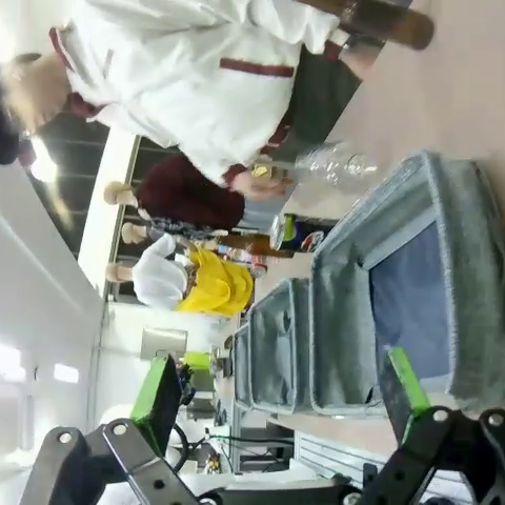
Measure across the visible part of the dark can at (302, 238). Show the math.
Physical size: about 5.4 cm
Edges: (301, 251), (305, 216)
Size in pixels = sqrt((305 - 301)^2 + (251 - 216)^2) = 35 px
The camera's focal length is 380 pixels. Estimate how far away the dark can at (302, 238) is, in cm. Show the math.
Depth = focal length * physical size / size in pixels = 380 * 5.4 / 35 = 58.6 cm
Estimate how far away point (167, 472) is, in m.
0.076
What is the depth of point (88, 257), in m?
4.826
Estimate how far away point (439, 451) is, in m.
0.080
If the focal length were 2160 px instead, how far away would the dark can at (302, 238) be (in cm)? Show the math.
Depth = focal length * physical size / size in pixels = 2160 * 5.4 / 35 = 333.3 cm
